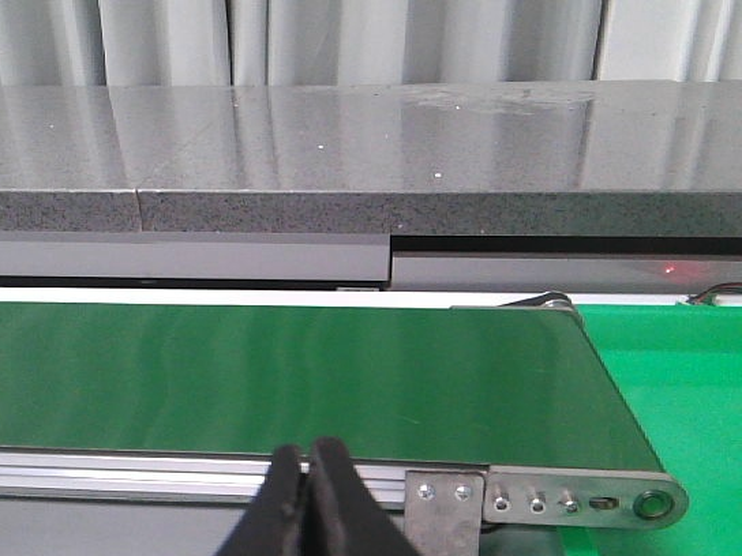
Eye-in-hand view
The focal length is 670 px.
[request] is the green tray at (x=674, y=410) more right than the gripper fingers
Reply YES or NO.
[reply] YES
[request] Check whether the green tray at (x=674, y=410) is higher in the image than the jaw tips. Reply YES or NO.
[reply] YES
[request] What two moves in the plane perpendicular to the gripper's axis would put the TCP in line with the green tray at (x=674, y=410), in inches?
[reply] right by 9.3 inches and down by 5.6 inches
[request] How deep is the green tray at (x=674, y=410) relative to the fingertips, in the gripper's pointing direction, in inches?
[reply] 11.5 inches
